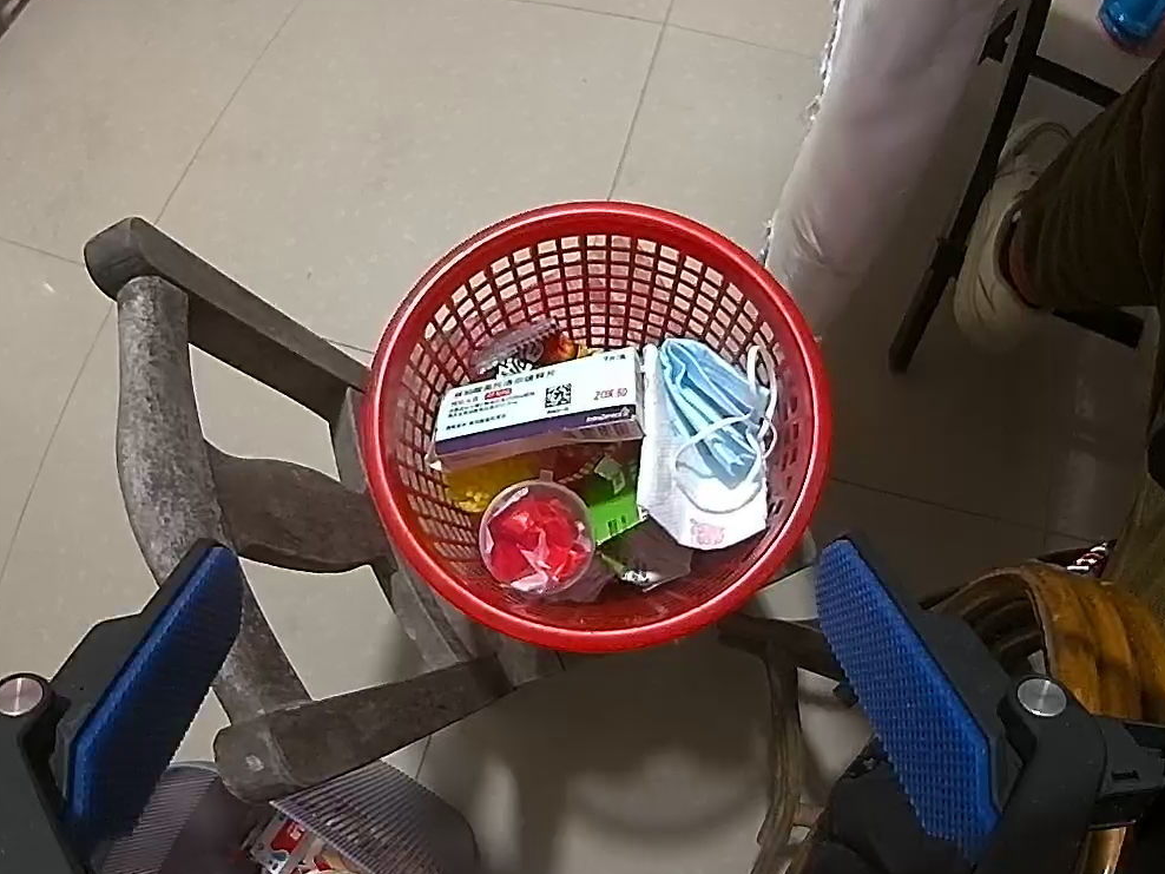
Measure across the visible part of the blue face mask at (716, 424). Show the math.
Actual size ≈ 6.2 cm
Edge pixels: (716, 354), (716, 480)
Apparent size = 480 − 354 = 126 px
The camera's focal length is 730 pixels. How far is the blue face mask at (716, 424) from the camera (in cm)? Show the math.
Depth = focal length × actual size ÷ apparent size = 730 × 6.2 ÷ 126 = 35.9 cm
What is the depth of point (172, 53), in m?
1.065
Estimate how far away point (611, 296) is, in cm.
39.7
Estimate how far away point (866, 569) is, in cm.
9.0
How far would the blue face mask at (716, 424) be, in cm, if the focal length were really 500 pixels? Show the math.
Depth = focal length × actual size ÷ apparent size = 500 × 6.2 ÷ 126 = 24.6 cm
